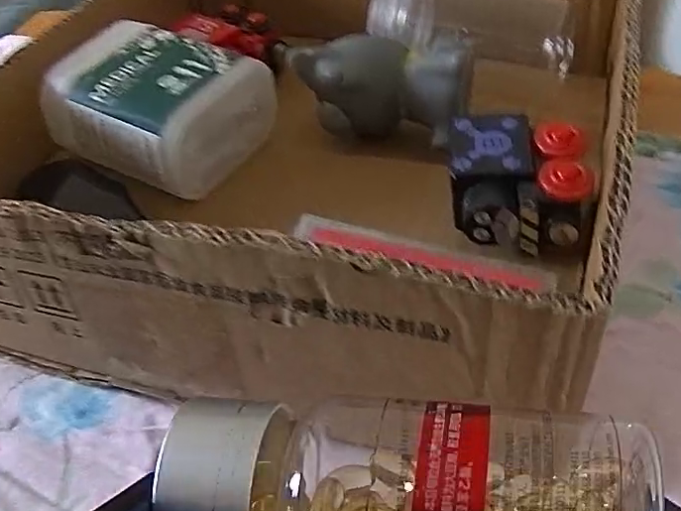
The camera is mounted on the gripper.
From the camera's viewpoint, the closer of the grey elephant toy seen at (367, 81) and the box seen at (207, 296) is the box.
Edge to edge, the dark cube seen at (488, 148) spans 2.8 cm.
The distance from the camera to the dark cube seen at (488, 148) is 25.6 cm.
